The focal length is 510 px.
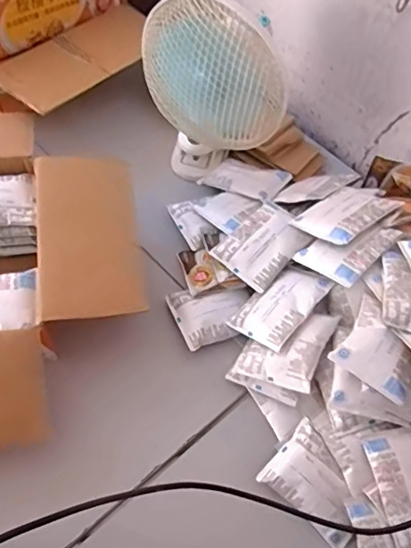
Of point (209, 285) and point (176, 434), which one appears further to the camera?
point (209, 285)

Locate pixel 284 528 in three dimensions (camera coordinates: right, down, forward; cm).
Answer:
(9.7, 31.3, 59.6)

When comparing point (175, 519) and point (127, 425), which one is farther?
point (127, 425)

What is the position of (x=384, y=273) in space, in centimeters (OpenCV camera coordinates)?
(22.9, 0.2, 66.0)

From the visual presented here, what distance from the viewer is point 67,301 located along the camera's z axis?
0.657 m

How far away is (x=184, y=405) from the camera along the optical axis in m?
0.673

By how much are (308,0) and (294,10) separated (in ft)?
0.105

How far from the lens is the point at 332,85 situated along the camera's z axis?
88.1cm

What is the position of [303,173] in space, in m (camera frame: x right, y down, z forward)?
(0.166, -0.167, 0.889)

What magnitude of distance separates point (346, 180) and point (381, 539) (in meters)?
0.504

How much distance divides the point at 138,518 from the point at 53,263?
34.5 centimetres

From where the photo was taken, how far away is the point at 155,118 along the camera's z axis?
90.9cm

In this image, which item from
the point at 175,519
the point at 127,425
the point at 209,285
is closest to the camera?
the point at 175,519

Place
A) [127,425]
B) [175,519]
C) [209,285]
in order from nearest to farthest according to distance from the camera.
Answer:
[175,519]
[127,425]
[209,285]

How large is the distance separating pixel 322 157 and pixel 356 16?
223 millimetres

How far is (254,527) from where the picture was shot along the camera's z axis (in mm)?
596

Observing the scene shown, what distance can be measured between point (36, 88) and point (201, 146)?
270mm

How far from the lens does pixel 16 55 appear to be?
0.857 m

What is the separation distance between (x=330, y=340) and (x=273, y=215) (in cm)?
19.9

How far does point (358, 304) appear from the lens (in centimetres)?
66.7

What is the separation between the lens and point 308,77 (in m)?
0.916

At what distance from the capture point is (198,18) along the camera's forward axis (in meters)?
0.672
